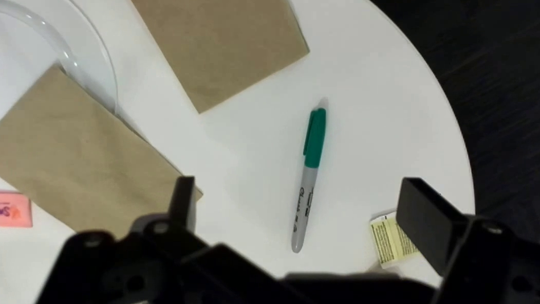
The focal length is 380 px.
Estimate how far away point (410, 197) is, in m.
0.150
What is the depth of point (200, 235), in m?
0.345
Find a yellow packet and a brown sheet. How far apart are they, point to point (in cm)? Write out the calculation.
Yellow packet: at (388, 242), depth ≈ 35.4 cm
Brown sheet: at (84, 153), depth ≈ 31.0 cm
Gap in the image plane ≈ 28.2 cm
Depth gap = 35.4 - 31.0 = 4.4 cm
Distance = √(gap in the image plane² + depth gap²) = √(28.2² + 4.4²) = 28.5 cm
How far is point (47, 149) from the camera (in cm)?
30.6
